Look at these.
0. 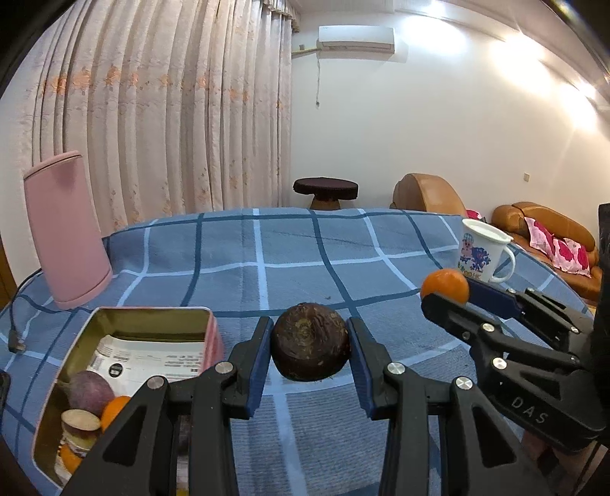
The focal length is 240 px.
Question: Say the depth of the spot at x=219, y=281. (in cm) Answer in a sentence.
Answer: In this image, the depth of the spot at x=219, y=281 is roughly 32.0 centimetres.

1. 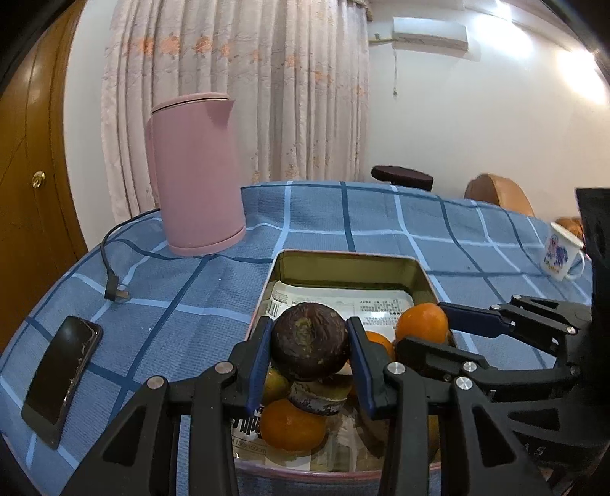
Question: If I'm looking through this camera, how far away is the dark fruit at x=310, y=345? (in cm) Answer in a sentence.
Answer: The dark fruit at x=310, y=345 is at a depth of 10.1 centimetres.

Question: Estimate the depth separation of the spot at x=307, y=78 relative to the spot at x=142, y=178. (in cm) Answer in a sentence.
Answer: The range offset of the spot at x=307, y=78 beyond the spot at x=142, y=178 is 53.6 centimetres.

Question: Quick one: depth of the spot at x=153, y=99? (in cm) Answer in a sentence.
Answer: Measured from the camera, the spot at x=153, y=99 is 58.6 centimetres away.

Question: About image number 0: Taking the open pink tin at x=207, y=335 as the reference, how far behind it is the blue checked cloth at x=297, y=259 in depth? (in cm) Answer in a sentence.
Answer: The blue checked cloth at x=297, y=259 is more remote from the camera than the open pink tin at x=207, y=335 by 20.9 centimetres.

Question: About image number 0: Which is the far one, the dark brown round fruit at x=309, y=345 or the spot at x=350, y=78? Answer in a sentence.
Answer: Out of the dark brown round fruit at x=309, y=345 and the spot at x=350, y=78, the one further from the camera is the spot at x=350, y=78.

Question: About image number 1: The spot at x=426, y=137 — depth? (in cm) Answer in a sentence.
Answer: The spot at x=426, y=137 is at a depth of 205.0 centimetres.

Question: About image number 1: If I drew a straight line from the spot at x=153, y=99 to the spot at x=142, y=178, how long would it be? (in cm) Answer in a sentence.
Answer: distance from the spot at x=153, y=99 to the spot at x=142, y=178 is roughly 32.7 centimetres

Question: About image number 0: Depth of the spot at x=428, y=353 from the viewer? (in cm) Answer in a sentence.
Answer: The depth of the spot at x=428, y=353 is 21.3 centimetres.

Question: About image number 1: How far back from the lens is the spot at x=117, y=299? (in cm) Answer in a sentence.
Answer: Seen from the camera, the spot at x=117, y=299 lies at a depth of 22.2 centimetres.

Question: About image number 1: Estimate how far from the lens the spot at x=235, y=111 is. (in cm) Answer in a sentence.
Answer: The spot at x=235, y=111 lies at roughly 97.4 centimetres from the camera.

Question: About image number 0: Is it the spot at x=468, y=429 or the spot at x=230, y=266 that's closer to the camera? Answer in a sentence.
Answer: In the depth comparison of the spot at x=468, y=429 and the spot at x=230, y=266, the closer one is the spot at x=468, y=429.

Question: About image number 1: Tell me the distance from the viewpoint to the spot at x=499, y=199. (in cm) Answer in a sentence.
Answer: Looking through the camera, the spot at x=499, y=199 is about 102.2 centimetres away.

